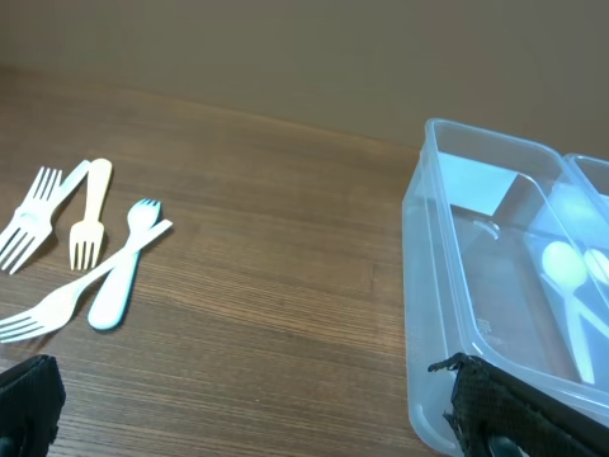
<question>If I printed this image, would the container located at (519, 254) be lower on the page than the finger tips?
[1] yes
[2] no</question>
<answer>2</answer>
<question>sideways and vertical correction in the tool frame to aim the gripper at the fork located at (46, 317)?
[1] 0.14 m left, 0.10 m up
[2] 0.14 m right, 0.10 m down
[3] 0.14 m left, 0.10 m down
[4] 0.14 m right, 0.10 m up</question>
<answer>3</answer>
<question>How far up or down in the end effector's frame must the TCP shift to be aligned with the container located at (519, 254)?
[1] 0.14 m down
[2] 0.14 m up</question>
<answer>1</answer>
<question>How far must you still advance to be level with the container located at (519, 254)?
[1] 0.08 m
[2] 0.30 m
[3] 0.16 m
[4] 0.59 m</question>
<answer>2</answer>
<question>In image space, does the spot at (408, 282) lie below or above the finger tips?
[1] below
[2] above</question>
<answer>2</answer>
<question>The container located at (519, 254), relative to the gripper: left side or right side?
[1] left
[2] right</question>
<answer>2</answer>
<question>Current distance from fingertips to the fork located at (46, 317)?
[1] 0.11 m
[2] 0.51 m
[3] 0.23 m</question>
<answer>3</answer>
